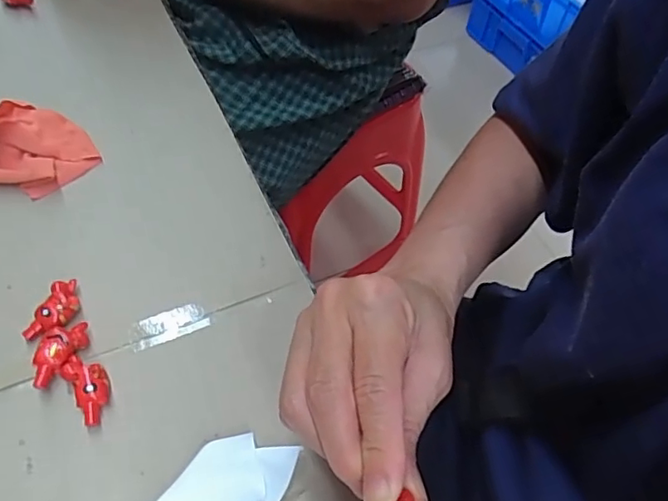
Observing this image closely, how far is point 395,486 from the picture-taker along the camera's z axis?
19.9 centimetres

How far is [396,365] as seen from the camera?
0.212 metres

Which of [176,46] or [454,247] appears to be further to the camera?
[176,46]

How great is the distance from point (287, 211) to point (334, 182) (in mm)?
78

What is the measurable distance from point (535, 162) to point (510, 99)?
0.048 metres

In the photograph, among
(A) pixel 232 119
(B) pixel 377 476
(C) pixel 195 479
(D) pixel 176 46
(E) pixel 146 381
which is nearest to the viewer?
(B) pixel 377 476

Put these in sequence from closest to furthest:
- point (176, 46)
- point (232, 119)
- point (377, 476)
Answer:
point (377, 476), point (176, 46), point (232, 119)

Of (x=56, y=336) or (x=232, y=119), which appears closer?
(x=56, y=336)

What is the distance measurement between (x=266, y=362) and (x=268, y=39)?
1.165 ft

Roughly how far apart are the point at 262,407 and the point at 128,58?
367 millimetres

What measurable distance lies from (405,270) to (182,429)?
143 millimetres

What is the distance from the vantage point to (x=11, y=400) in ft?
0.938

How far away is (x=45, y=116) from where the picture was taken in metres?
0.367

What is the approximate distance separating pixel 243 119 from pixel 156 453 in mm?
370

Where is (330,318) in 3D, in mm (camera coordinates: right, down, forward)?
(-1, 28, 229)

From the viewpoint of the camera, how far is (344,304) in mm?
229

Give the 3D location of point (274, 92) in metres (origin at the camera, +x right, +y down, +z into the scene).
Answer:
(-0.063, -0.165, 0.581)

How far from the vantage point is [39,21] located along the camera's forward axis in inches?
18.27

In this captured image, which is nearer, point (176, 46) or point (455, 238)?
point (455, 238)

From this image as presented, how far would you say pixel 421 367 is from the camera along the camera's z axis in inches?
9.22

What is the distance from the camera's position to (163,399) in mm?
295

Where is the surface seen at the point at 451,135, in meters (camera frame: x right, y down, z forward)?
(0.378, -0.372, 1.812)

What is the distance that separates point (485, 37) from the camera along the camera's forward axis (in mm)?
1558
